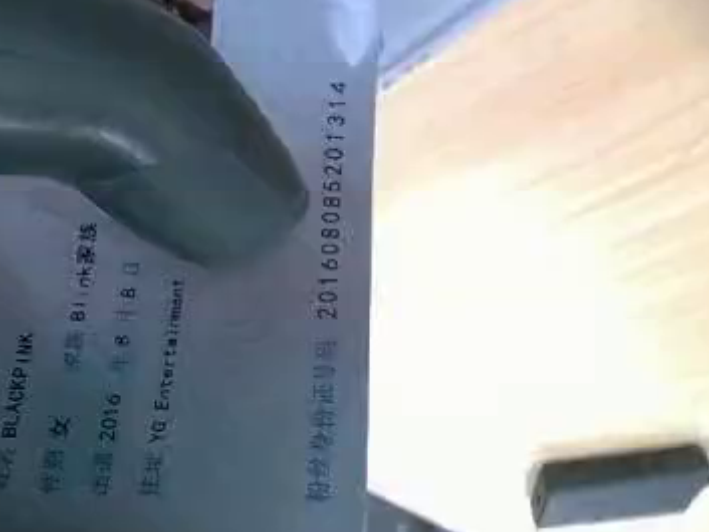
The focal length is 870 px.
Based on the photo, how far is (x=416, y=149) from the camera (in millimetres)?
213

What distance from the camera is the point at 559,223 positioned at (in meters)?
0.245

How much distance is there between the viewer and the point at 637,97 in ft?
0.686

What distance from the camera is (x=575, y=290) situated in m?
0.273

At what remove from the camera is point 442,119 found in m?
0.206

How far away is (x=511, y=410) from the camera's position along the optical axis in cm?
33.0

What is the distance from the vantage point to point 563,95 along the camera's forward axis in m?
0.205

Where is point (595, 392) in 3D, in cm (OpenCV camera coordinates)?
(8.7, 4.6, 32.9)

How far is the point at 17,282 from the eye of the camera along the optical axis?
11.7 cm

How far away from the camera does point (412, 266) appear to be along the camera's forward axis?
25.1 centimetres

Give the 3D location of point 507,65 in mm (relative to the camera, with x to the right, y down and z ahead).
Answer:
(33, -44, 195)

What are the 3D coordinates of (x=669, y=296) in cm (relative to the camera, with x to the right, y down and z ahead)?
(9.7, 0.9, 28.4)
